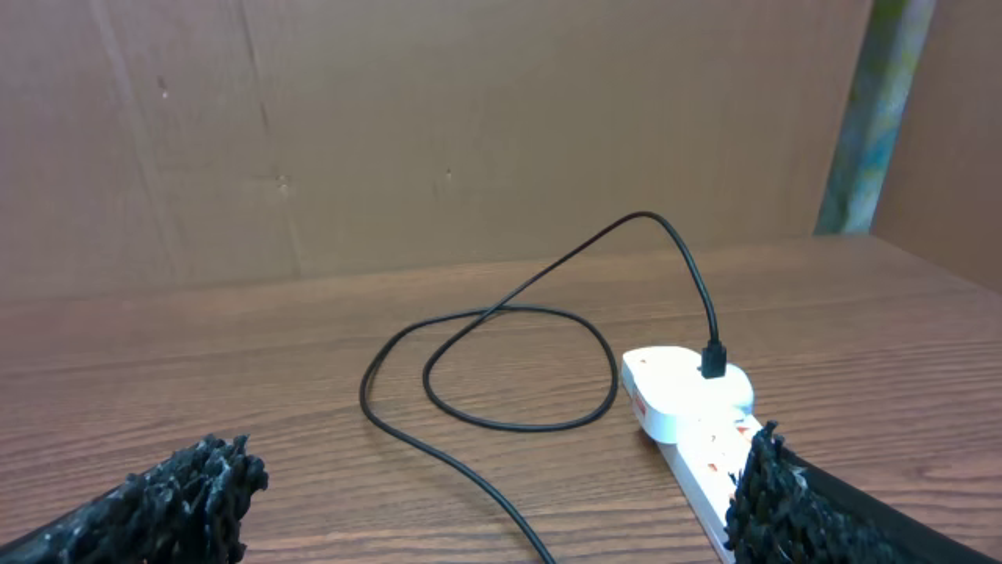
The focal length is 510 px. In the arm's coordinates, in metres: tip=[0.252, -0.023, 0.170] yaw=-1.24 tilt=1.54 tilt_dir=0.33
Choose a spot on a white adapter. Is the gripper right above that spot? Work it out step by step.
White adapter: pixel (691, 408)
Spot straight below the gripper: below the image
Gap right in the image ≈ 0.108 m
Gap up in the image ≈ 0.168 m
Image right, in the arm's axes = (cos(yaw), sin(yaw)) = (cos(-1.24), sin(-1.24)) = (0.325, -0.946)
Image up, in the arm's axes = (-sin(yaw), cos(yaw)) = (0.946, 0.325)
Move = gap right × image right + gap up × image up = 0.108 × (0.325, -0.946) + 0.168 × (0.946, 0.325) = (0.194, -0.048) m
Goal = tip + move = (0.252, -0.023) + (0.194, -0.048) = (0.446, -0.071) m
Length of the move = √(0.194² + (-0.048)²) = 0.200 m
Lined up (within 0.02 m)? 0.200 ≥ 0.02, so no
